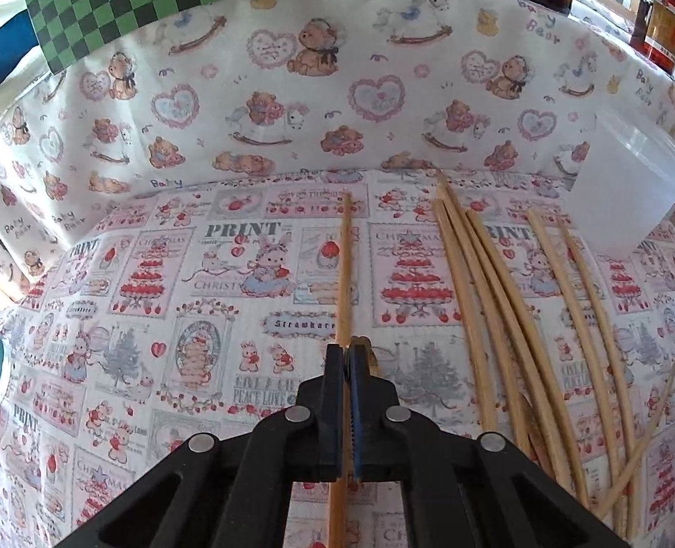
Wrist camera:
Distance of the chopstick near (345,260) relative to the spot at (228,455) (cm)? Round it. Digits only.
13
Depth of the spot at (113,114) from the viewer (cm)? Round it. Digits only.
16
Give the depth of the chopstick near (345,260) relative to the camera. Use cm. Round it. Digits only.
18
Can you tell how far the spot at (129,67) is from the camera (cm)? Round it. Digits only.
13
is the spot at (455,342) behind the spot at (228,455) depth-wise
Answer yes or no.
yes
